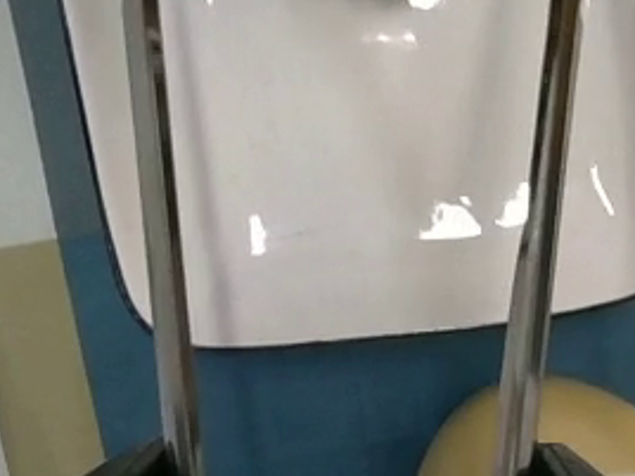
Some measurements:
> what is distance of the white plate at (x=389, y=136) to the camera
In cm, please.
24.6 cm, roughly.
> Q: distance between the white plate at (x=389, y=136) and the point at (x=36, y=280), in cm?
approx 10.8 cm
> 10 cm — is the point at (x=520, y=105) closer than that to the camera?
nope
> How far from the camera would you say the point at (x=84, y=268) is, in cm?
Estimated at 26.9 cm.
